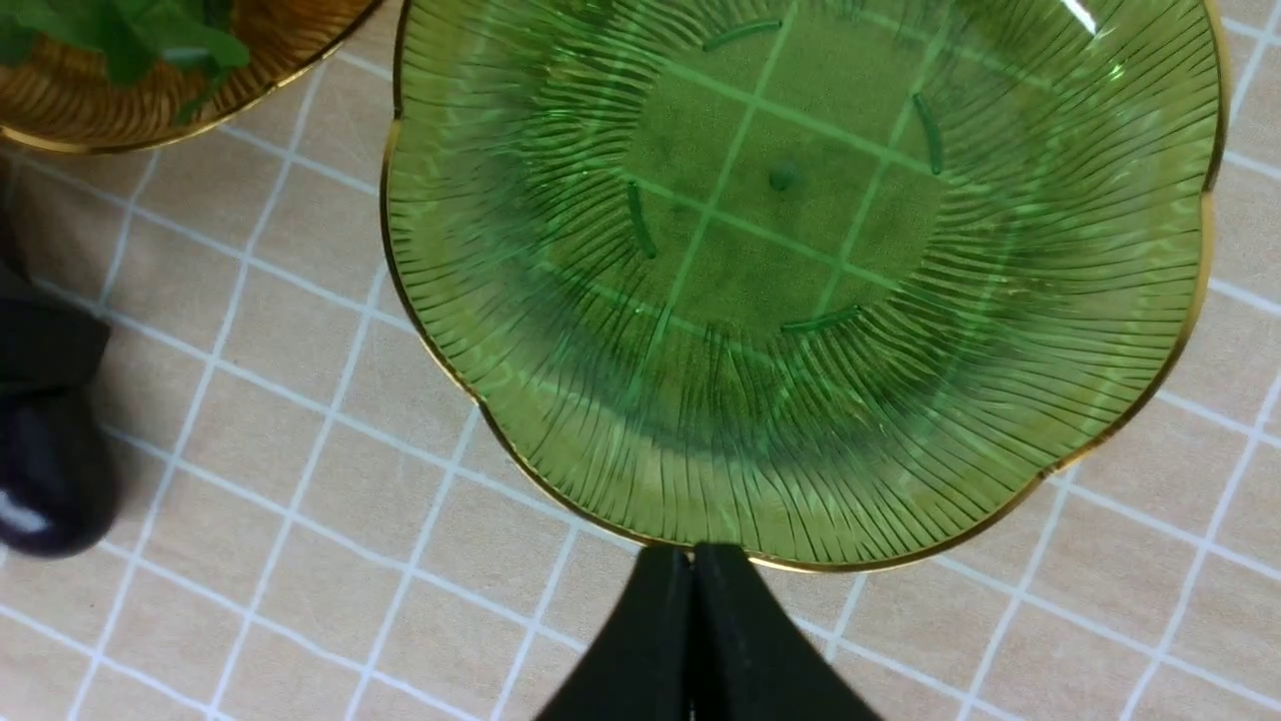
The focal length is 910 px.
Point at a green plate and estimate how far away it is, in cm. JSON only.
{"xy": [801, 301], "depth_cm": 31.1}
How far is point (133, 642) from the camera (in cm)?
33.5
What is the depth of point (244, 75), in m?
0.30
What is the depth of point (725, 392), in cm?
31.3
